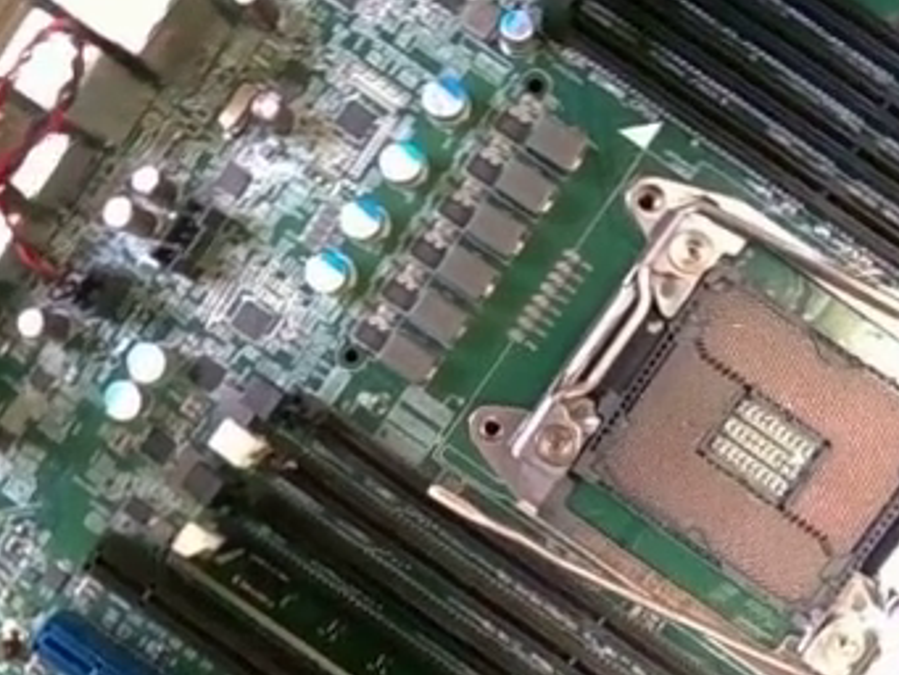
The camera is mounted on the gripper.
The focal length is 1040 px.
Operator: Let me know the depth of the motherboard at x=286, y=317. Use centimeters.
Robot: 21.5 cm
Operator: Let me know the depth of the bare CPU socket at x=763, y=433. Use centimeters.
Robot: 20.9 cm
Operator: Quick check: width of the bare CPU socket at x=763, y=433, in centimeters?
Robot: 5.7 cm
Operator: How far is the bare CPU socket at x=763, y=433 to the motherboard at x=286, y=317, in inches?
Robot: 3.9 in
